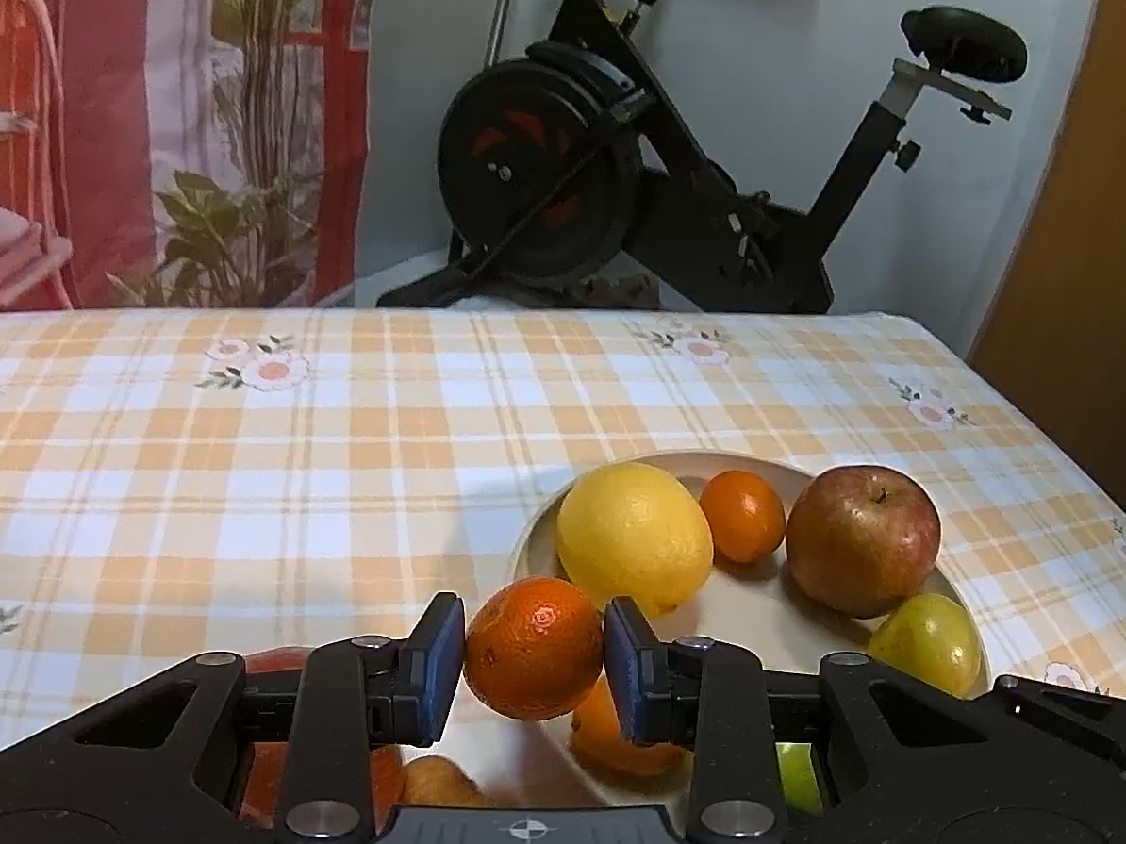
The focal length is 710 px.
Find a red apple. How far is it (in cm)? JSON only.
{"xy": [861, 531], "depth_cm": 24.1}
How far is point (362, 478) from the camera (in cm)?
31.0
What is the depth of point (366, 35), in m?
0.831
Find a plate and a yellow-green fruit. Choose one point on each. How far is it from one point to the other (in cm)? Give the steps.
Plate: pixel (751, 607), depth ≈ 27.1 cm
Yellow-green fruit: pixel (630, 531), depth ≈ 23.5 cm
Gap in the image plane ≈ 6.7 cm
Depth gap = 27.1 − 23.5 = 3.6 cm
Distance = √(gap in the image plane² + depth gap²) = √(6.7² + 3.6²) = 7.6 cm
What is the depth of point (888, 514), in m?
0.243
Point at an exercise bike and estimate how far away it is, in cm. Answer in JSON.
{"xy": [546, 182], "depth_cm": 127.7}
